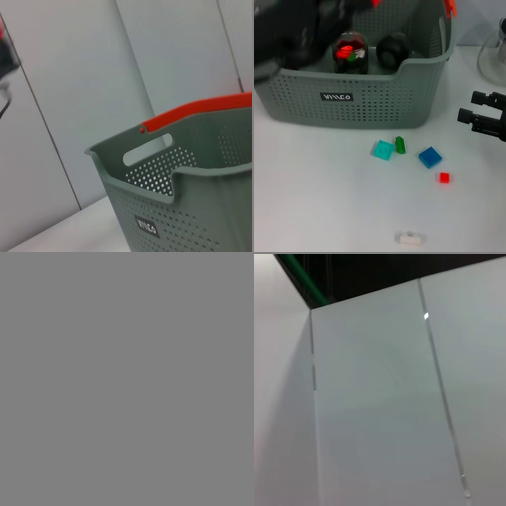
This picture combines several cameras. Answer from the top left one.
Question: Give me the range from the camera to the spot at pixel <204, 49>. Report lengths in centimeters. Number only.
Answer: 60.1

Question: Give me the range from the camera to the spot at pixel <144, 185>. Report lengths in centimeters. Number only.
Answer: 58.8

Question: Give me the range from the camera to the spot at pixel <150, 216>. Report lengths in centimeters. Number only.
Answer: 37.3

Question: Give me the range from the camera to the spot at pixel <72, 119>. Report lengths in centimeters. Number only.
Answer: 85.7

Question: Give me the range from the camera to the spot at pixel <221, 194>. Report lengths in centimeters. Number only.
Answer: 24.4

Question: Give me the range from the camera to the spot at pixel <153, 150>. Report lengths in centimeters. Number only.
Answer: 95.5

